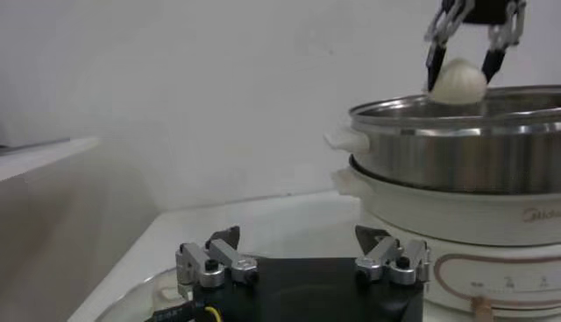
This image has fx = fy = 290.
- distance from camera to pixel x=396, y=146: 301 millimetres
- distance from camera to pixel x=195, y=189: 706 millimetres
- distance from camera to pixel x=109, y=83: 633 millimetres
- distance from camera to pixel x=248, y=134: 675 millimetres
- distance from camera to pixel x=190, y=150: 680 millimetres
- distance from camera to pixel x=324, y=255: 458 millimetres
